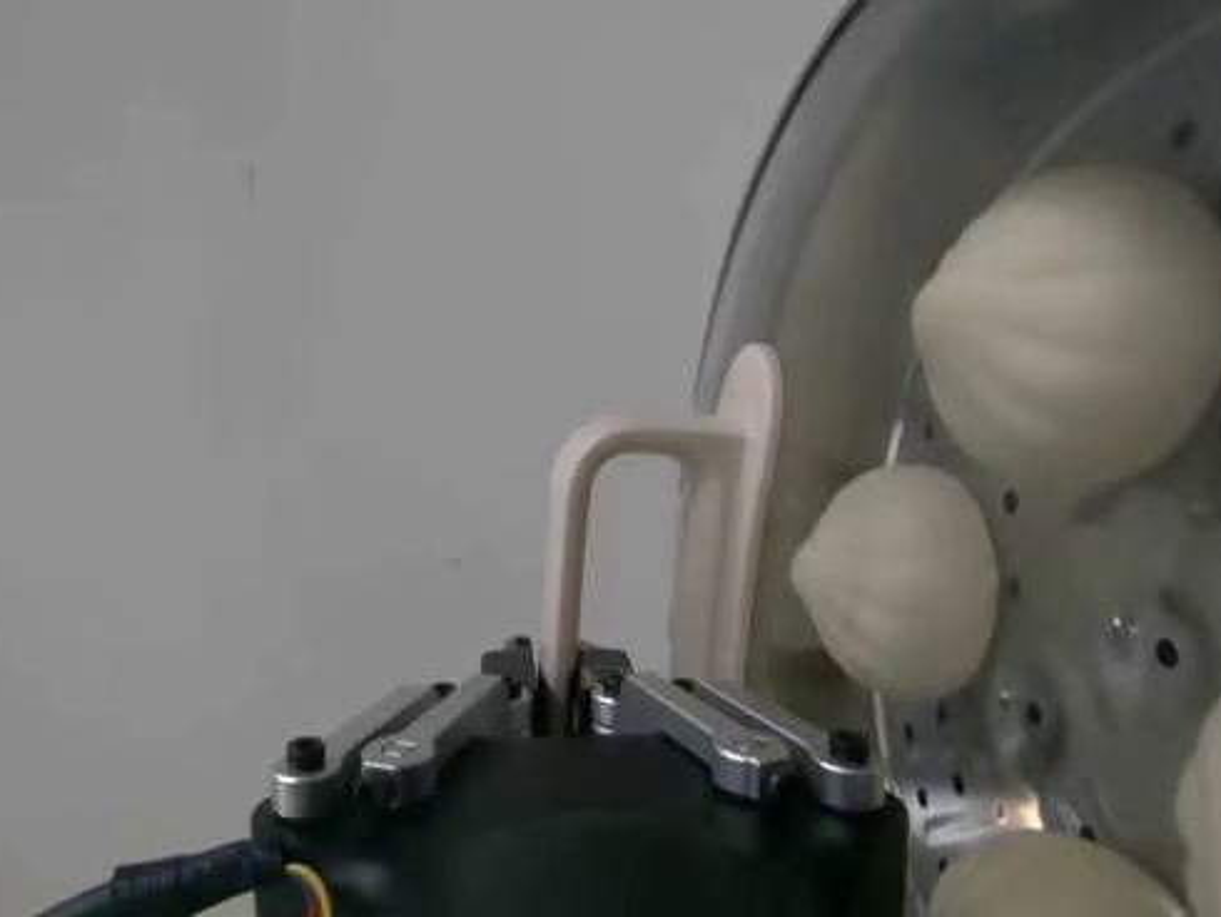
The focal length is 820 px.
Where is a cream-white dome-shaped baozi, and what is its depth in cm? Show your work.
Pixel: (1080, 287)
Endpoints: (975, 220), (1190, 435)
Span in pixels = sqrt((1190 - 975)^2 + (435 - 220)^2) = 304 px
True span ≈ 7.0 cm
Distance from the camera = focal length * true span / span in pixels = 820 * 7.0 / 304 = 18.9 cm
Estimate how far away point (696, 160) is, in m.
0.482
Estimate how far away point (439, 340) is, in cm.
50.2
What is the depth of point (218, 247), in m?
0.492
